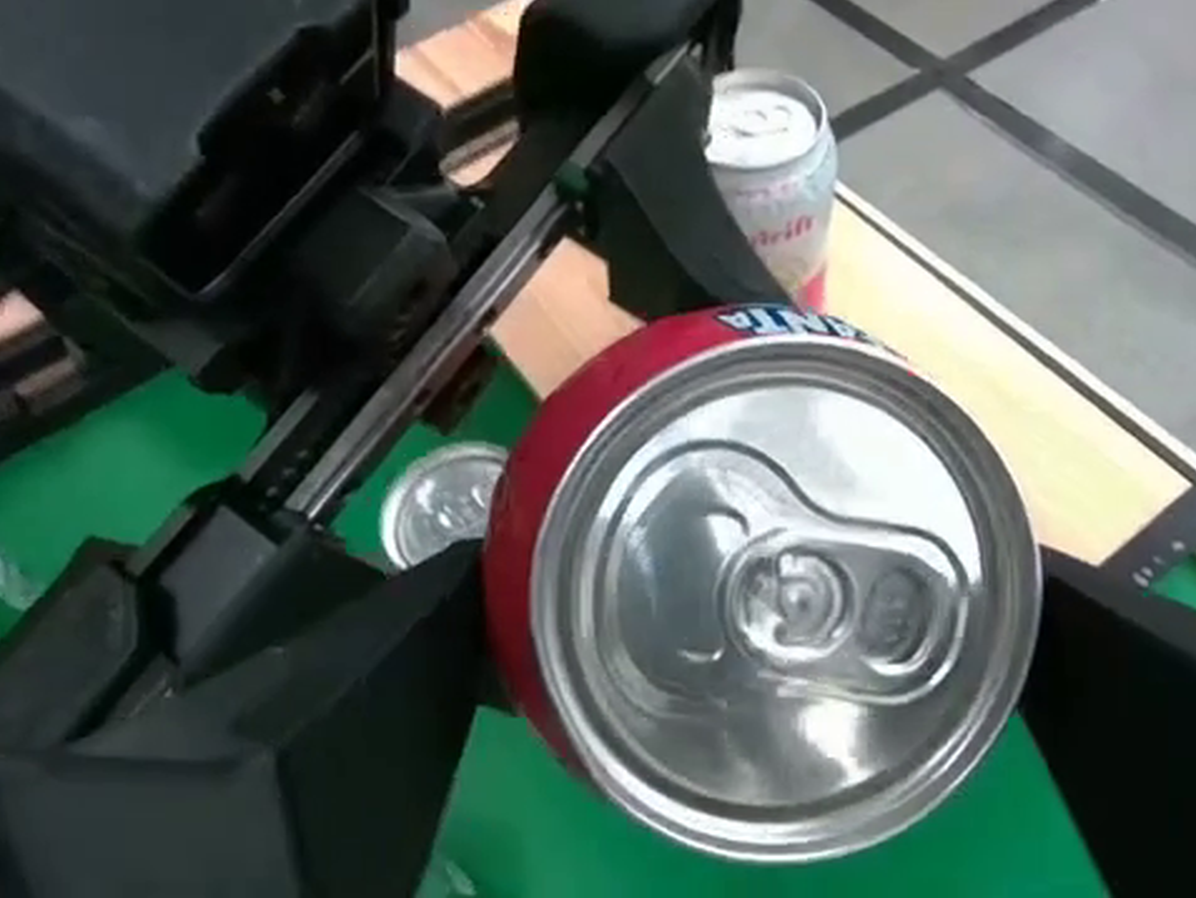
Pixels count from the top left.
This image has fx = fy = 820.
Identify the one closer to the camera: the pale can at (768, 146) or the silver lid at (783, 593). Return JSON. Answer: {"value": "silver lid"}
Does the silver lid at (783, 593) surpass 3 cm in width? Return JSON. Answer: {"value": true}
